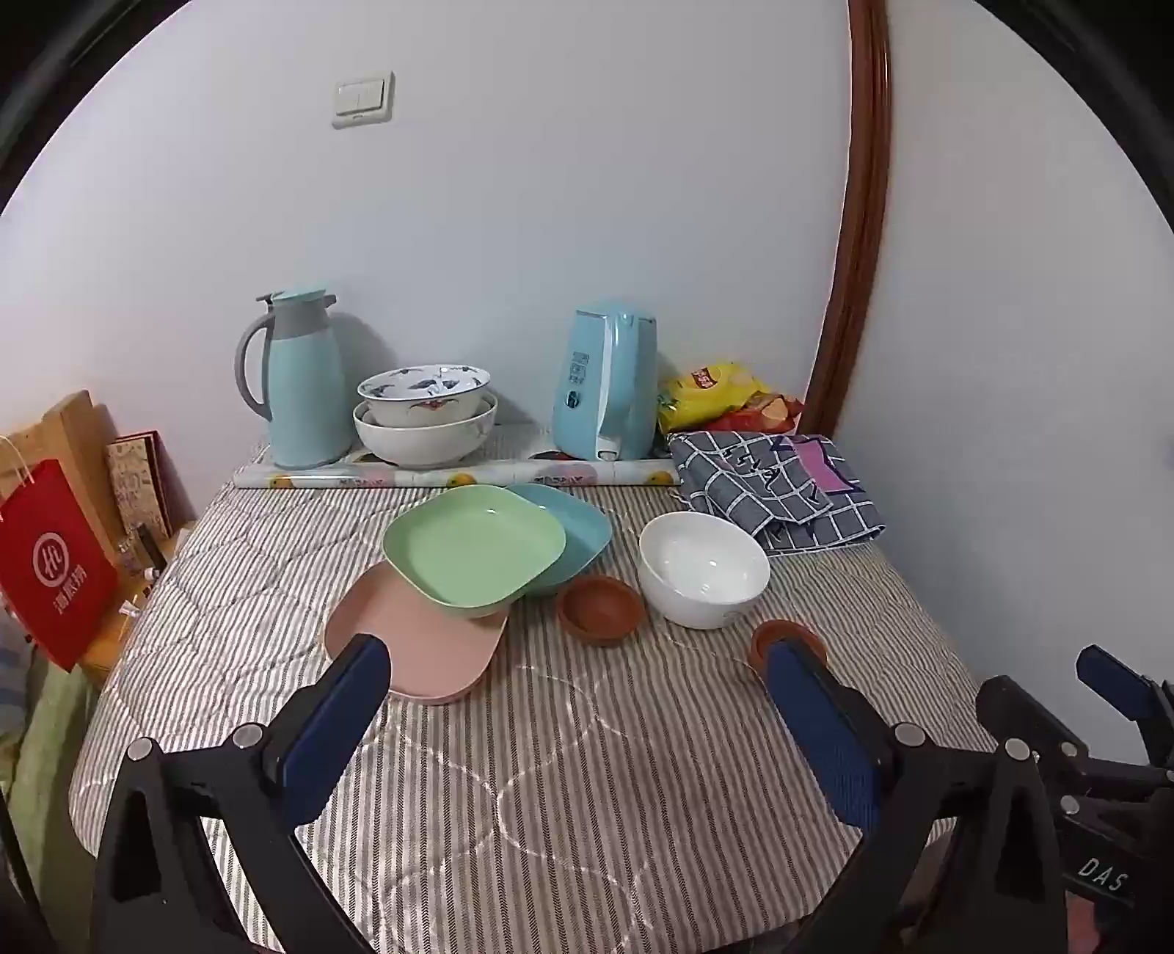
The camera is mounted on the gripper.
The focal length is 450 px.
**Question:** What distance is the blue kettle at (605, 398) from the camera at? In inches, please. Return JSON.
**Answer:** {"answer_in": 21.2}

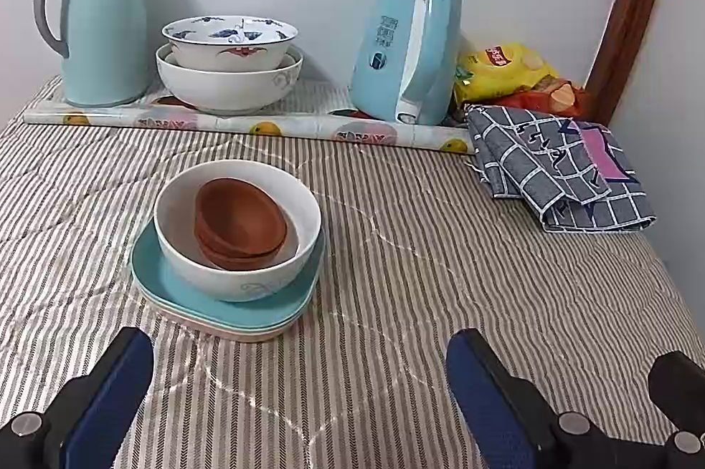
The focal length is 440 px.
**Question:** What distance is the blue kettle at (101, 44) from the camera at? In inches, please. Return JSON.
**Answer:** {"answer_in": 19.6}

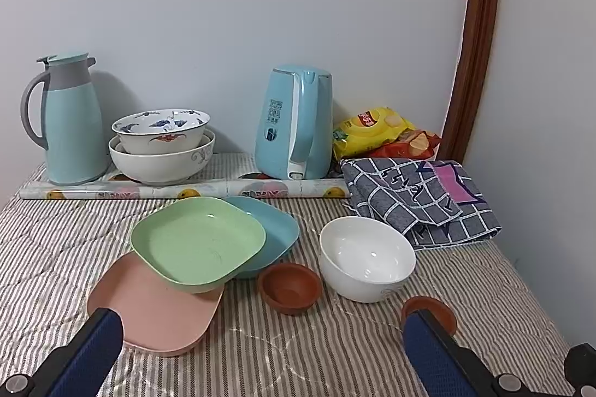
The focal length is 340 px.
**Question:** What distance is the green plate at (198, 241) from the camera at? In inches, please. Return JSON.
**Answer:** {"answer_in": 16.2}

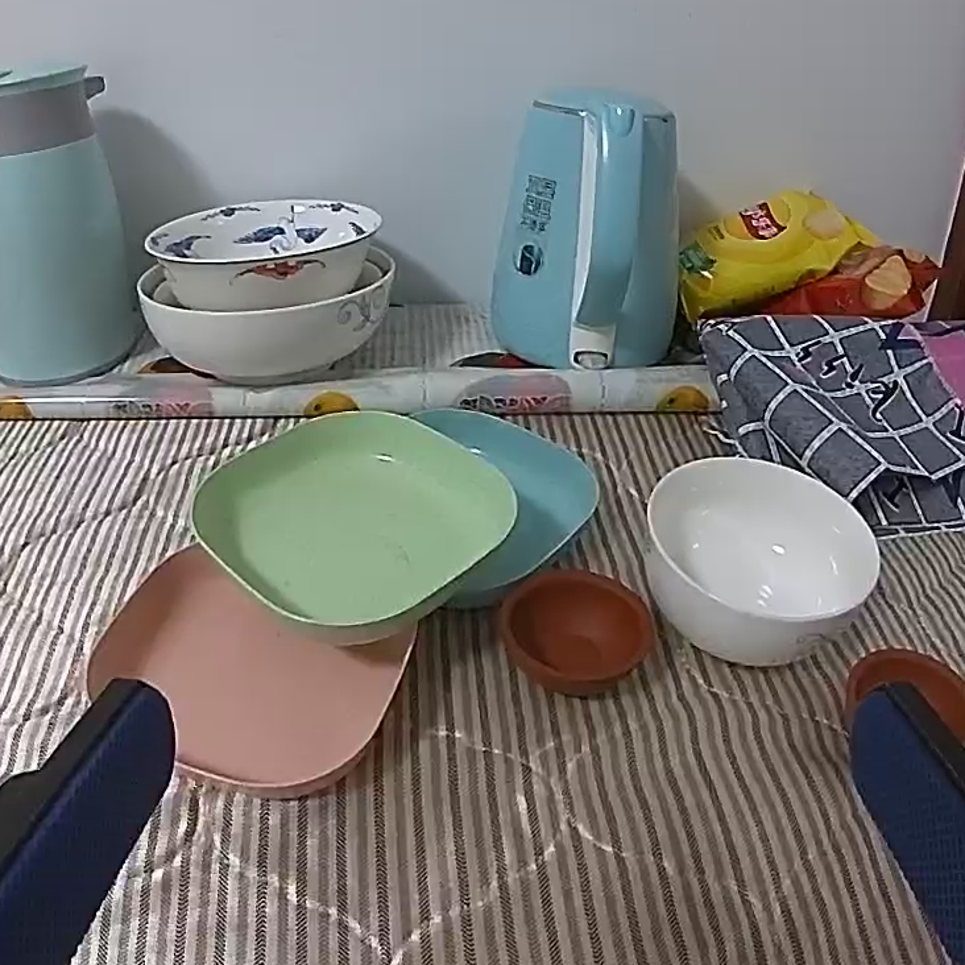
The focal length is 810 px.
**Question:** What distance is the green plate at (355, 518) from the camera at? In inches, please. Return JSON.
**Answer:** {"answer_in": 16.2}

